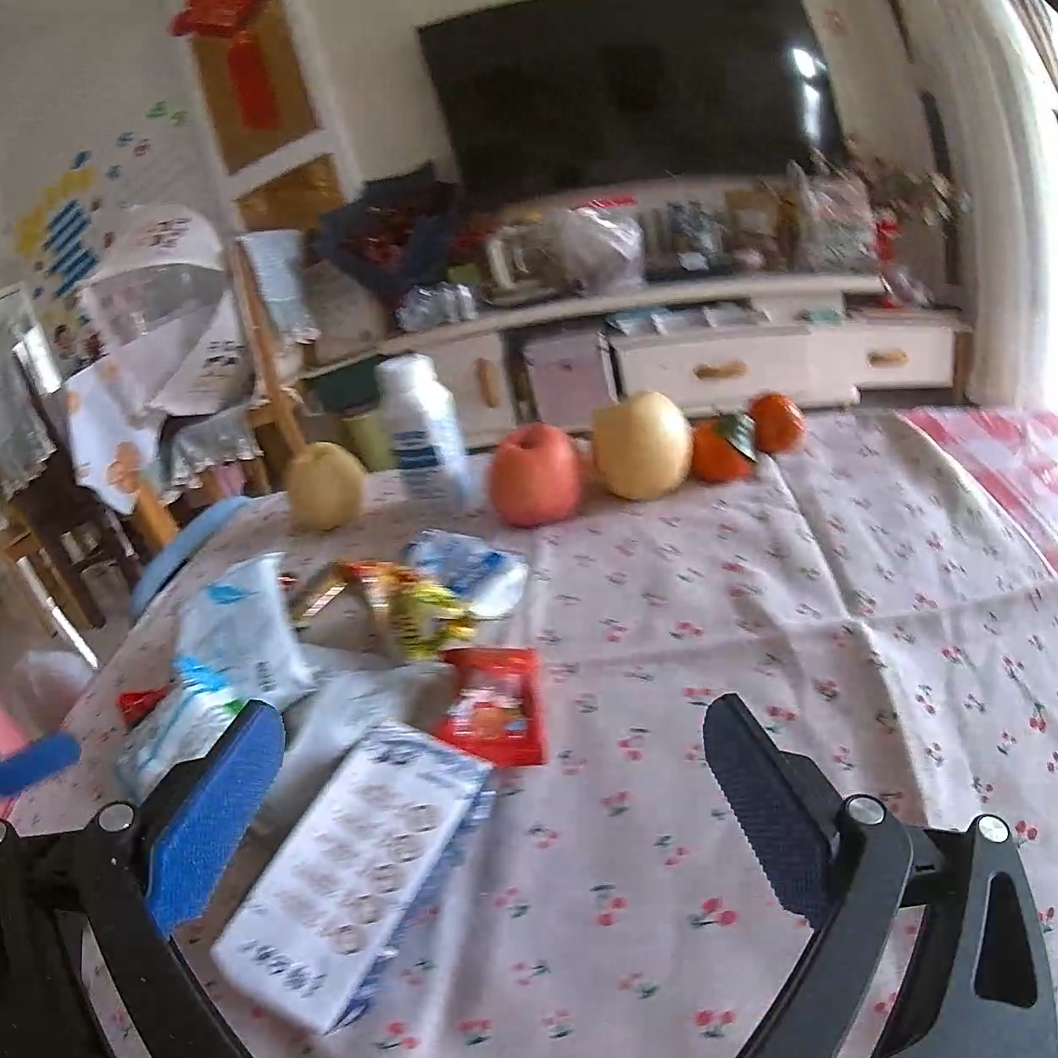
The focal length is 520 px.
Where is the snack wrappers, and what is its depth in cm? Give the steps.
Position in the image: (495, 705)
Endpoints: (449, 708), (542, 708)
Span in pixels = 542 - 449 = 93 px
True span: about 4.4 cm
Distance from the camera = focal length * true span / span in pixels = 520 * 4.4 / 93 = 24.6 cm
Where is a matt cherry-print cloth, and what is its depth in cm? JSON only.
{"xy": [792, 642], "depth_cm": 24.2}
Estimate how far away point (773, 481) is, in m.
0.364
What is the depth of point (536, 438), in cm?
37.4
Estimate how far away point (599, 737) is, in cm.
23.4
